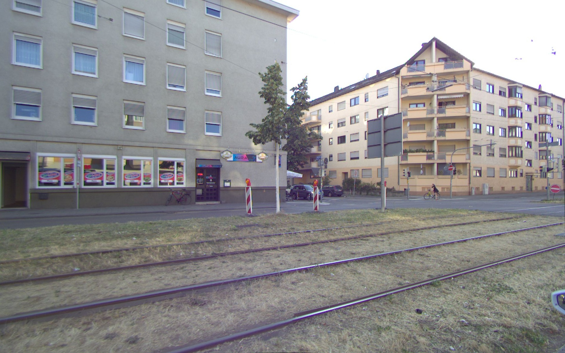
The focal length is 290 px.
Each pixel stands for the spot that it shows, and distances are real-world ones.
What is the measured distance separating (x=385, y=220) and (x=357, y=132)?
37.1 m

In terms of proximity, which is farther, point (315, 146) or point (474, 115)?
point (315, 146)

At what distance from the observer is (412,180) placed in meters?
37.1

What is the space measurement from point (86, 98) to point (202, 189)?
851 cm

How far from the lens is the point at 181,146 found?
19366 millimetres

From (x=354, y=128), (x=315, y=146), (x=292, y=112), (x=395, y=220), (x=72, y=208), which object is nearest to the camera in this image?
(x=395, y=220)

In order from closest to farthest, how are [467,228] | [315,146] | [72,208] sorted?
[467,228]
[72,208]
[315,146]

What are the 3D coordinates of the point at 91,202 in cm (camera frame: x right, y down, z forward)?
(-1119, 133, 1675)

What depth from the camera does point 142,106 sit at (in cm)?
1816

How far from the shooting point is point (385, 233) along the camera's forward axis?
307 inches

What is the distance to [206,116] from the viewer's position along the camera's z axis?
20.3m

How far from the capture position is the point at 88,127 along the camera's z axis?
16.7m

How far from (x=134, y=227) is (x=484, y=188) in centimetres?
4347

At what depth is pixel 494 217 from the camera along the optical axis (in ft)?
36.5

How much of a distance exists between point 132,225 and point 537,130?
60093 millimetres

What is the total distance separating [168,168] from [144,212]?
9.10 metres

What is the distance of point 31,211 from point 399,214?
1650 cm

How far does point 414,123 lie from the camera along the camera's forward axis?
128ft

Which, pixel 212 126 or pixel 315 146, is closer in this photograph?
pixel 212 126

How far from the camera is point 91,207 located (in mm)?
15413

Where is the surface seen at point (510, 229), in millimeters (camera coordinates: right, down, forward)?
(6495, 1398, 8321)

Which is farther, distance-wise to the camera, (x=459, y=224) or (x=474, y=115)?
(x=474, y=115)

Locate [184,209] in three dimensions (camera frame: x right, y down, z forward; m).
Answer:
(-5.38, 1.61, 15.50)
